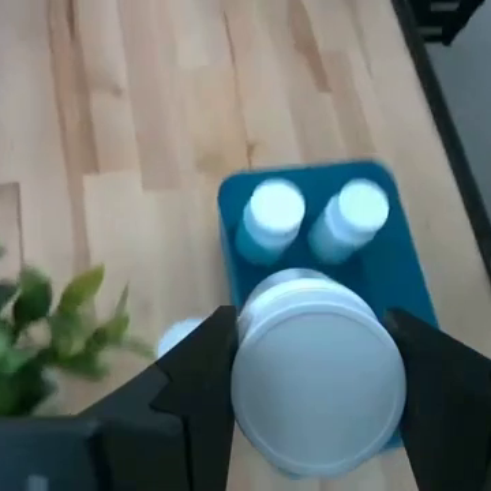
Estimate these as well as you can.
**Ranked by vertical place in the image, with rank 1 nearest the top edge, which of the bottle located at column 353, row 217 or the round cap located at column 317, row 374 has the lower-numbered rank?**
the bottle

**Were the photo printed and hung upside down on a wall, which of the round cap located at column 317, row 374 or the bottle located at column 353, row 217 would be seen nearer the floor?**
the bottle

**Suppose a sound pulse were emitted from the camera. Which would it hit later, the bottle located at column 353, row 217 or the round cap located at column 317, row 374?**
the bottle

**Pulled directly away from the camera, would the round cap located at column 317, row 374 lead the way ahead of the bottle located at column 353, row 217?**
no

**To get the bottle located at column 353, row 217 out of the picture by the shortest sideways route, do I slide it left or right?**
right

